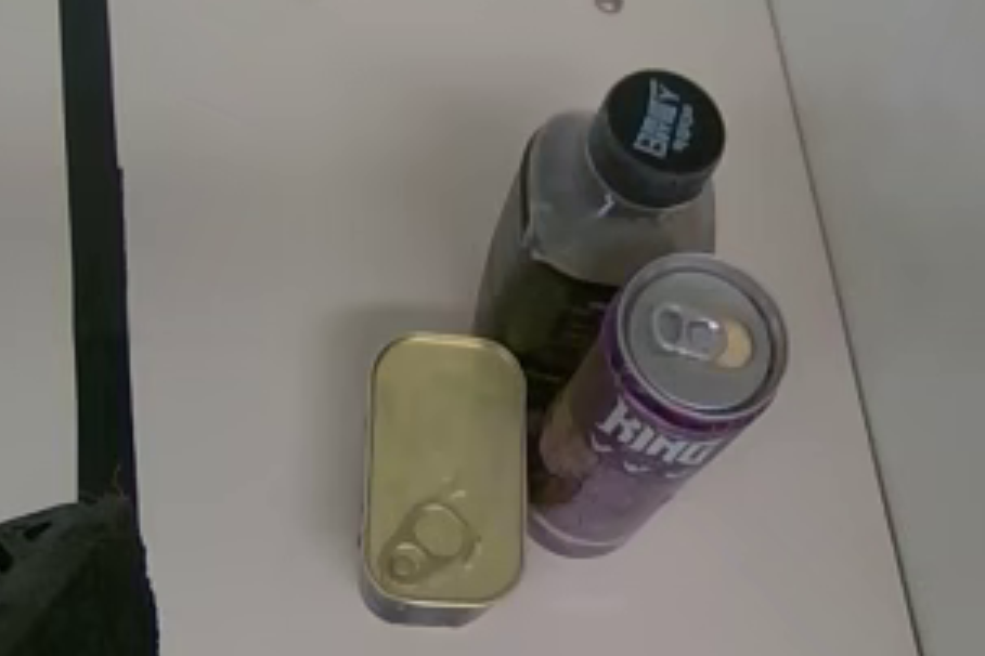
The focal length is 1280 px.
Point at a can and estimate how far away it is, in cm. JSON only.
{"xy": [681, 371], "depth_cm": 37.6}
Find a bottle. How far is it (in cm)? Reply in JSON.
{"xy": [616, 183], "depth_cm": 39.1}
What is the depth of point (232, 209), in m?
0.510
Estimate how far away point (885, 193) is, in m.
0.552
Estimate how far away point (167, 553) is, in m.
0.456
